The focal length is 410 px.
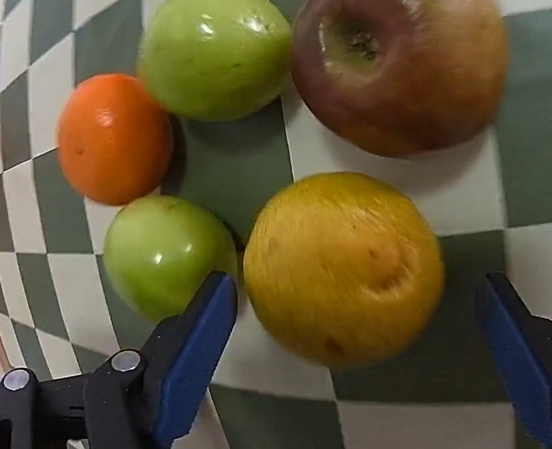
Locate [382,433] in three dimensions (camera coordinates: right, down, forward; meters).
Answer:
(0.044, 0.097, 0.165)

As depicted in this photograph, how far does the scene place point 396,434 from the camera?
162 mm

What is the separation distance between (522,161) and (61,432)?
15.0 centimetres

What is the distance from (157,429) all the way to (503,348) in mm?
80

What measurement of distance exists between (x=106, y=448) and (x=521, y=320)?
92 mm

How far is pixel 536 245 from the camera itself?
116 mm

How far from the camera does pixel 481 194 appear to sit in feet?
0.406

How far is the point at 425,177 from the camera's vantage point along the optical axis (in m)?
0.133

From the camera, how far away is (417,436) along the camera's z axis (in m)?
0.156

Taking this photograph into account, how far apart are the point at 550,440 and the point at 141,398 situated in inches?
3.18

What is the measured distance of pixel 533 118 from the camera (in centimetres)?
10.9

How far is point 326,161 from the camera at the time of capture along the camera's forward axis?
15.1cm

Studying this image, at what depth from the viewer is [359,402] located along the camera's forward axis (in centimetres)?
16.8

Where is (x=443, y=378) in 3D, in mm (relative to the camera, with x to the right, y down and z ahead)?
(63, 63, 145)

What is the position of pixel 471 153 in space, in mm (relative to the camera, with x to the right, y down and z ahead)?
(64, -23, 123)

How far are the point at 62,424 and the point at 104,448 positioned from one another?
2.2cm

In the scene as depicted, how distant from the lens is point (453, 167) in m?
0.127

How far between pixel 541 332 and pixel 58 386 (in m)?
0.111
